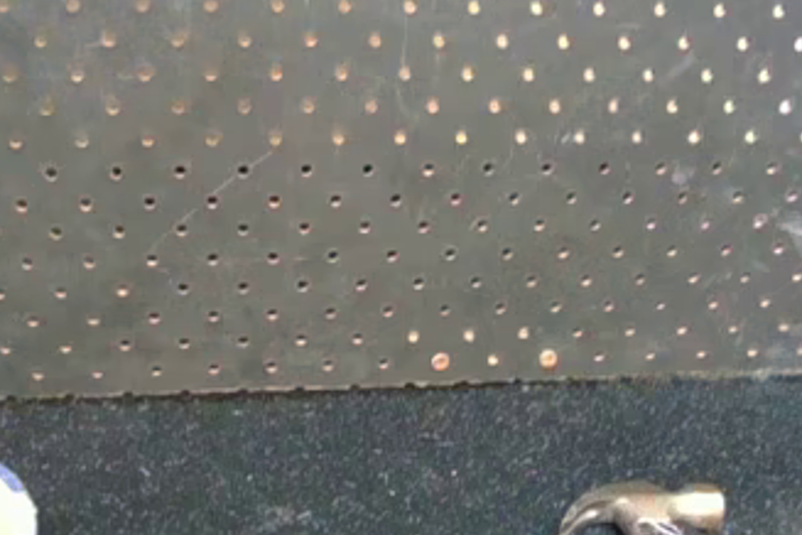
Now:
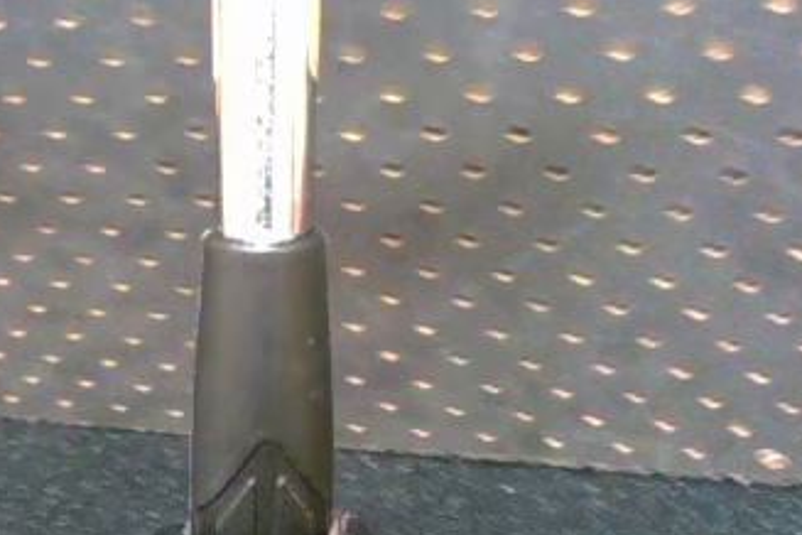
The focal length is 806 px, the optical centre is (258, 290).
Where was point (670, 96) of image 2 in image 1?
[316, 39]
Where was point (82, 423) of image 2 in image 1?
out of view
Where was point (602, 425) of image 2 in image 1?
[306, 345]
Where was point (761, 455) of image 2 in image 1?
[430, 358]
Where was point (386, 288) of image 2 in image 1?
[112, 223]
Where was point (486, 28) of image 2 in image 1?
out of view
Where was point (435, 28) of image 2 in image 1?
out of view
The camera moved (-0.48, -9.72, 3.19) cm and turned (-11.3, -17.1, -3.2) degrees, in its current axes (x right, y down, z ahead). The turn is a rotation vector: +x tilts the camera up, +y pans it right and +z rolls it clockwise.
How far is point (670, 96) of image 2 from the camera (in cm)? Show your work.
Match in image 1: (316, 39)
Lens distortion: small
With the camera's turn undone = (316, 39) rotated by (11.3, 17.1, 3.2) degrees = (611, -167)
Shift in y = -167 - 96 = -263 px
Pixels from centre = -167 - 290 = -457 px
Depth = (focal length · move down - pixels from centre · move ahead) / shift = (806 · (-9.72) - (-457) · 3.19) / (-263) = (-7834.32 - (-1457.83)) / (-263) = -6376.49 / (-263) = 24.2 cm
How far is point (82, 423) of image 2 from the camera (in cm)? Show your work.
Match in image 1: out of view, so can't triangulate
Depth by eye ≈ 38.8 cm
